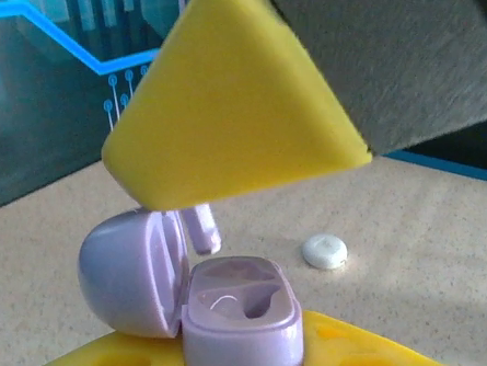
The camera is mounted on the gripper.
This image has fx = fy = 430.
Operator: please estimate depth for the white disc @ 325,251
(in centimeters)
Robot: Roughly 47.4 centimeters from the viewpoint.
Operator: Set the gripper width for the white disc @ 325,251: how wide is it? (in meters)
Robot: About 0.050 meters across.
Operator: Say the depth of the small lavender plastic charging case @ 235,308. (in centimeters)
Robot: About 7.0 centimeters.
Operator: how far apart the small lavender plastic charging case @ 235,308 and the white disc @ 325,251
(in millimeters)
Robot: approx 419 millimeters
